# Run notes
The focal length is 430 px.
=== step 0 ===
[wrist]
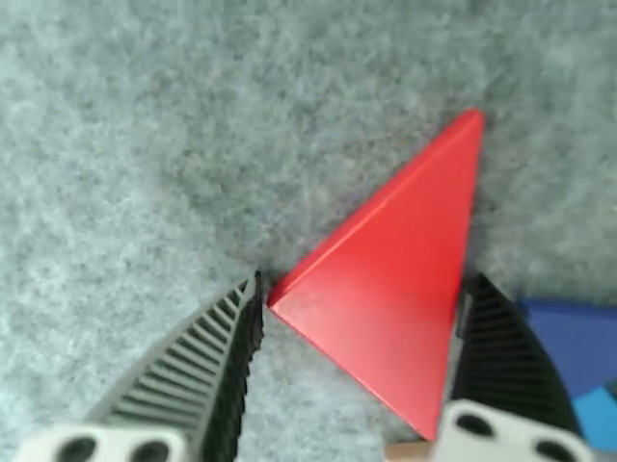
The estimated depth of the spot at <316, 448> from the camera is 5.6 in.
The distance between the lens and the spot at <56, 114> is 4.0 in.
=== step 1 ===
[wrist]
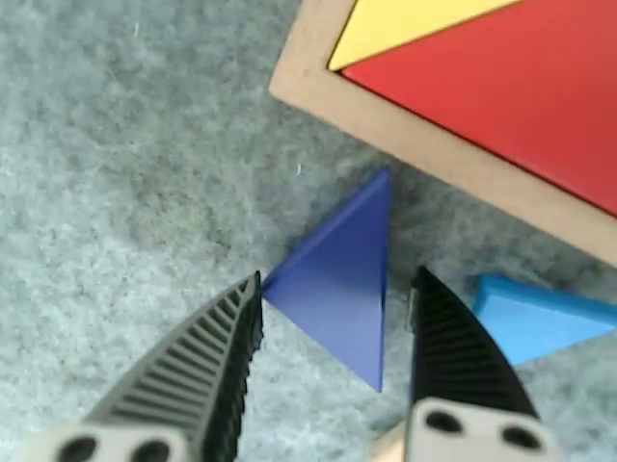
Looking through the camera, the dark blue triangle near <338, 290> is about 4.5 in away.
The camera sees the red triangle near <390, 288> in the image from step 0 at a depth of 4.3 in.
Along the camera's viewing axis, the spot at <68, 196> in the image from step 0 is 4.3 in out.
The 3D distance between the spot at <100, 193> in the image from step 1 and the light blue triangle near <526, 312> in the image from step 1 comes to 4.6 in.
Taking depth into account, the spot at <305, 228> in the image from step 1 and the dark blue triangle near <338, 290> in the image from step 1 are 0.7 in apart.
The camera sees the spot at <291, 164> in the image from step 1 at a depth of 4.4 in.
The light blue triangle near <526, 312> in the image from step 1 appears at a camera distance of 4.3 in.
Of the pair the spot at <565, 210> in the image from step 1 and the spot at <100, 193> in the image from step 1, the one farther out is the spot at <100, 193> in the image from step 1.
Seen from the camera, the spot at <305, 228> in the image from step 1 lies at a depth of 4.7 in.
